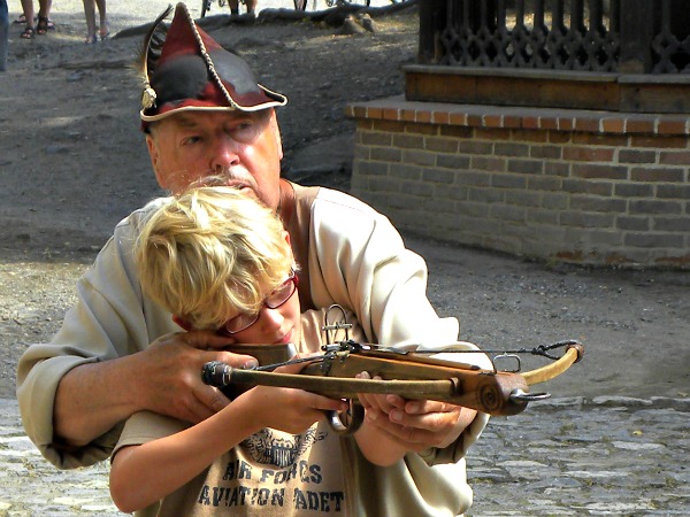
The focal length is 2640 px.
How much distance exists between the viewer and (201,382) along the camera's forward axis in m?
4.46

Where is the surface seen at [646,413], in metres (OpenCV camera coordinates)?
(1.25, 0.64, 10.91)

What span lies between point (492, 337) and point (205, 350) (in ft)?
28.2

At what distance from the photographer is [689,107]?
15445 mm

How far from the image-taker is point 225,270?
164 inches

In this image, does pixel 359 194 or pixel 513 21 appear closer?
pixel 359 194

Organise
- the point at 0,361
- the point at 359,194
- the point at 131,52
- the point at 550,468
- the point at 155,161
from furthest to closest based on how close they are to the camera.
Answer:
the point at 131,52 > the point at 359,194 > the point at 0,361 > the point at 550,468 > the point at 155,161

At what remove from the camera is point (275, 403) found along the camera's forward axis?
4176 millimetres

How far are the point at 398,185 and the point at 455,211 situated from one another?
2.24 ft

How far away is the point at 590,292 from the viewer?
14.9m

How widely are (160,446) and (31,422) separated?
1.70ft

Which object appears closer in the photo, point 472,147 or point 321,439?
point 321,439

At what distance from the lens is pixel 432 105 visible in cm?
1733

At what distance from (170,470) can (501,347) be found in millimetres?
8385

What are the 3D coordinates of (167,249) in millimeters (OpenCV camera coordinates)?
(-283, -14, 4203)

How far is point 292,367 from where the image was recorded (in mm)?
4195

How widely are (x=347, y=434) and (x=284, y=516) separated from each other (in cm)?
45

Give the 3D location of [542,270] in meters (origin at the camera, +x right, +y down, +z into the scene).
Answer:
(1.19, 0.07, 15.92)

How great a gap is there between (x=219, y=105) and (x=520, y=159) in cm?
1149

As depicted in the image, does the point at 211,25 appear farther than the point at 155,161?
Yes

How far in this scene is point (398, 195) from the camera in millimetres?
17656

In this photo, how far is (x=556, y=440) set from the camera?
1024 centimetres

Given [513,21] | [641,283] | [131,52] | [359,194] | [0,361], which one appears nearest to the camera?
[0,361]
